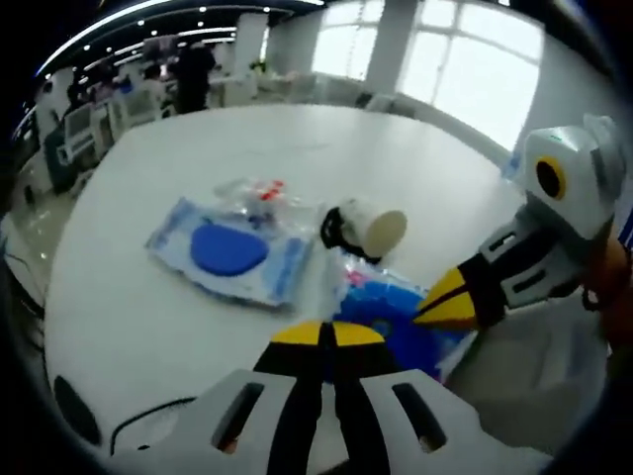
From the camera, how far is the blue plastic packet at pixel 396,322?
about 5.1 in
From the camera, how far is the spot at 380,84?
about 94.2 in
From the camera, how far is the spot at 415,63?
about 73.5 in
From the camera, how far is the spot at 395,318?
about 5.1 in
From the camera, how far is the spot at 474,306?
about 3.9 in
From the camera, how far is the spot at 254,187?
about 10.8 in
